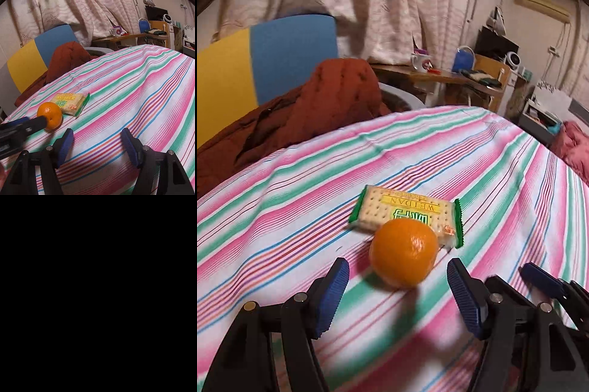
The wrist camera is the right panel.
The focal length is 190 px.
What distance is the striped tablecloth located at [281, 229] from the camera at (cm)? No need to be exact.
16 centimeters
What distance is the orange located at [404, 252] from the camera at (cm)? No need to be exact.
11 centimeters
What distance is the point at [304, 314] from the camera at (cm)? No need to be exact.
6 centimeters
What distance is the point at [440, 307] from the camera at (cm)? No need to be exact.
13 centimeters
